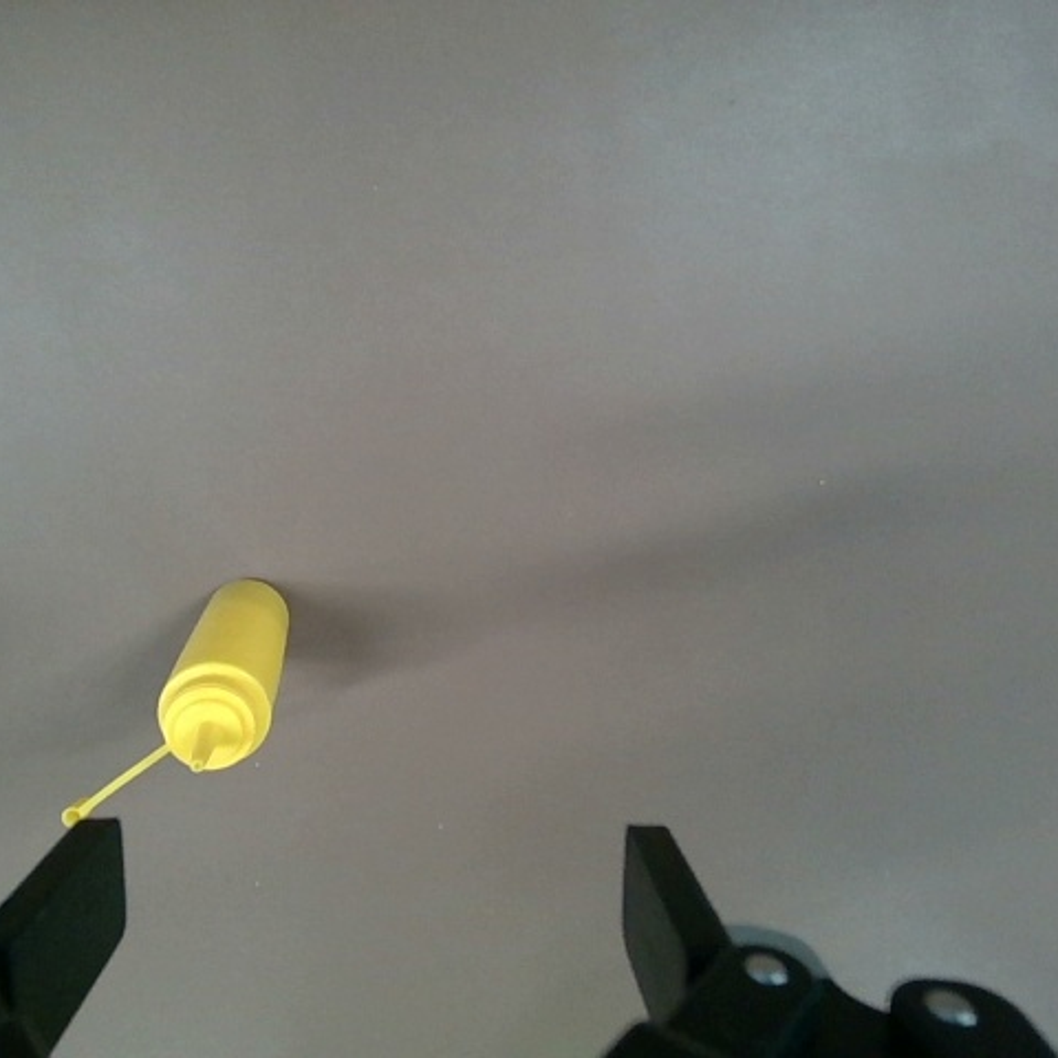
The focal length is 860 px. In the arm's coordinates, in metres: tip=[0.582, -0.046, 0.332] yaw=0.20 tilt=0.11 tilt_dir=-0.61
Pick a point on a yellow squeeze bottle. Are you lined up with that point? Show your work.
Yellow squeeze bottle: pixel (219, 693)
Spot straight below the gripper: (368, 525)
Offset right in the image ~ -0.065 m
Offset up in the image ~ -0.043 m
Image right, in the arm's axes = (cos(yaw), sin(yaw)) = (cos(0.20), sin(0.20)) = (0.980, 0.199)
Image up, in the arm's axes = (-sin(yaw), cos(yaw)) = (-0.199, 0.980)
Move = offset right * image right + offset up * image up = -0.065 * (0.980, 0.199) + (-0.043) * (-0.199, 0.980) = (-0.055, -0.055) m
New position = tip + move = (0.582, -0.046) + (-0.055, -0.055) = (0.527, -0.101) m
Distance to move = sqrt((-0.055)**2 + (-0.055)**2) = 0.078 m
Lined up (within 0.02 m)? 0.078 >= 0.02, so no
